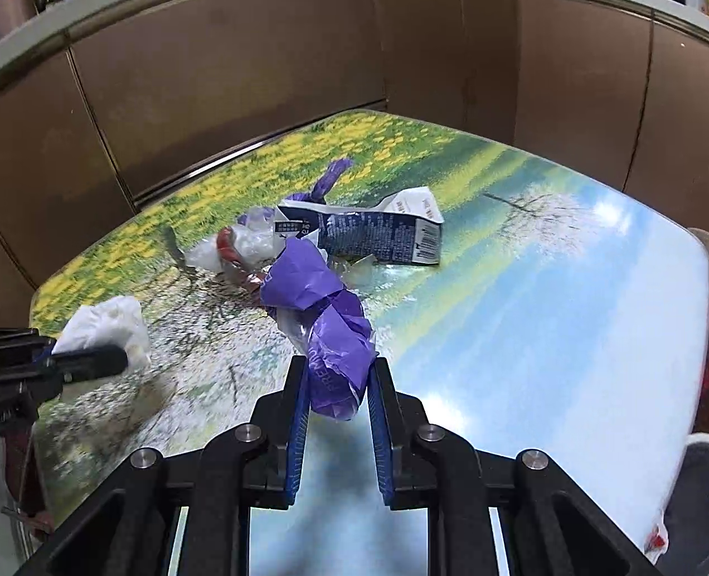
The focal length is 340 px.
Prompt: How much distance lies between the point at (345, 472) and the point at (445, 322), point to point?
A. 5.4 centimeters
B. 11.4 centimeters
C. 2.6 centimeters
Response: B.

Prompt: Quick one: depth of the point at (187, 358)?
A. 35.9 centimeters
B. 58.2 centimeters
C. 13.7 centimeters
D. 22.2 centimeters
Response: D.

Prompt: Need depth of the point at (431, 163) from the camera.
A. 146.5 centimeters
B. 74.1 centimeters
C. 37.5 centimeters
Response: C.

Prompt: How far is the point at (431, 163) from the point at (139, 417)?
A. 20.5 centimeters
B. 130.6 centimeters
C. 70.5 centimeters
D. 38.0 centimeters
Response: D.

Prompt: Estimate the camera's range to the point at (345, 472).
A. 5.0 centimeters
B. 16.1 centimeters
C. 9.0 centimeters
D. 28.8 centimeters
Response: B.

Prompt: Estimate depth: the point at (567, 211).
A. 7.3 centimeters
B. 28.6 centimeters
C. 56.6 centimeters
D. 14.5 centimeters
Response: B.

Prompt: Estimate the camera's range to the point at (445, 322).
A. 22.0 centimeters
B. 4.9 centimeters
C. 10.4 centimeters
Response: A.

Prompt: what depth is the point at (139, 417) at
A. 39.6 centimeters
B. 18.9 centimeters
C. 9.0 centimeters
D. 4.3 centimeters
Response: B.

